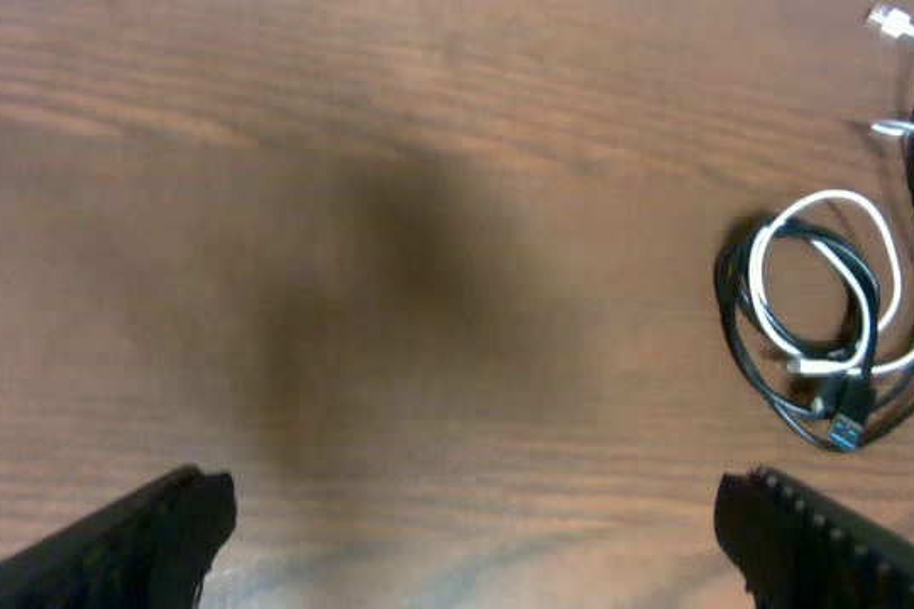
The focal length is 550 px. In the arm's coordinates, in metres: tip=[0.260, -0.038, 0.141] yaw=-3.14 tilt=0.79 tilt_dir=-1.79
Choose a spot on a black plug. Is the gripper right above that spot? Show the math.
Black plug: pixel (857, 396)
Spot straight below the gripper: (400, 487)
Gap right in the picture ≈ 0.225 m
Gap up in the picture ≈ 0.046 m
Picture right, in the arm's axes = (cos(yaw), sin(yaw)) = (cos(-3.14), sin(-3.14)) = (-1.000, -0.002)
Picture up, in the arm's axes = (-sin(yaw), cos(yaw)) = (0.002, -1.000)
Move = gap right × picture right + gap up × picture up = 0.225 × (-1.000, -0.002) + 0.046 × (0.002, -1.000) = (-0.225, -0.046) m
Target = tip + move = (0.260, -0.038) + (-0.225, -0.046) = (0.035, -0.084) m
Length of the move = √((-0.225)² + (-0.046)²) = 0.230 m
Lined up (within 0.02 m)? 0.230 ≥ 0.02, so no
